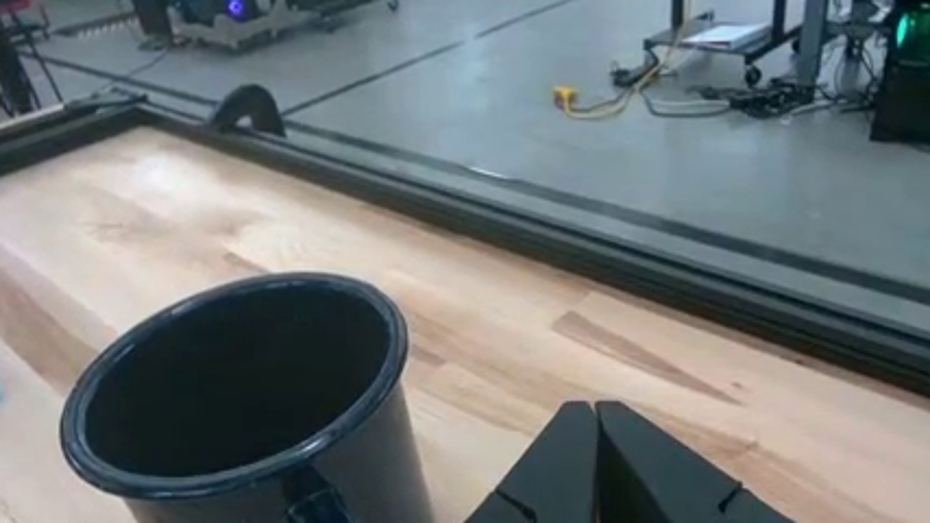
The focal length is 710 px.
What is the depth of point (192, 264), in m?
0.454
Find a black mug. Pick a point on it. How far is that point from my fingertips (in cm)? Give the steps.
Where the fingertips would meet: at (591, 424), depth ≈ 10.9 cm
Black mug: at (238, 417), depth ≈ 26.5 cm
Ahead = object depth − fingertip depth = 26.5 − 10.9 = 15.6 cm
Right of the fingertips ≈ -11.8 cm
Down from the fingertips ≈ 2.4 cm
Distance = √(ahead² + right² + down²) = √(15.6² + (-11.8)² + 2.4²) = 19.7 cm
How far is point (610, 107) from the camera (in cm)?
307.8
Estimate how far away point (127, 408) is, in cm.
22.6
